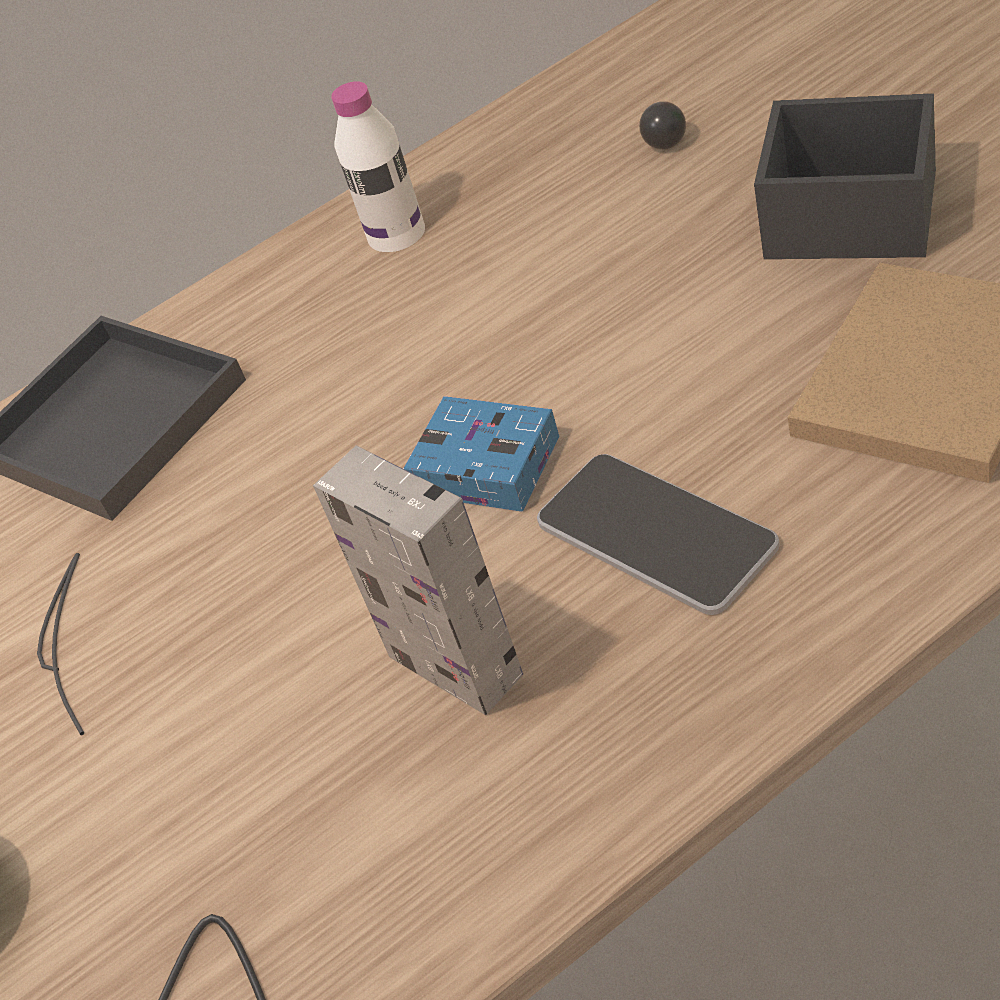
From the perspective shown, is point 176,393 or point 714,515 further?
point 176,393

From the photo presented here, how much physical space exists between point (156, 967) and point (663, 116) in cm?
79.5

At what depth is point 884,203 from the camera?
116.6cm

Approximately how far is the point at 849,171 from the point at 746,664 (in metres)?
0.487

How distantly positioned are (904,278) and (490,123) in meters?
0.460

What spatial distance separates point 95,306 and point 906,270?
6.105ft

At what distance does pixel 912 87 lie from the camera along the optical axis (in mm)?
1342

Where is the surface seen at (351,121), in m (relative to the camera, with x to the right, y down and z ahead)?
(-0.119, -0.302, 1.266)

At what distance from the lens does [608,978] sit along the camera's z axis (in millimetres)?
1682

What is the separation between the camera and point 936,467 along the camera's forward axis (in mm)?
1046

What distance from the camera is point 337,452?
1.190 m

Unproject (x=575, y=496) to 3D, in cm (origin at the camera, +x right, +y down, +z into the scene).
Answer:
(5.2, -0.2, 109.4)

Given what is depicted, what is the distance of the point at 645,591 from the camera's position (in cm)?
103.4

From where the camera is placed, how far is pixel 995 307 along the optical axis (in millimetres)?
1112

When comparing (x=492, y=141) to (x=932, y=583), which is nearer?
(x=932, y=583)

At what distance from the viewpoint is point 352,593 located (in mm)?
1090

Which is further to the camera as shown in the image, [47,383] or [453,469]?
[47,383]
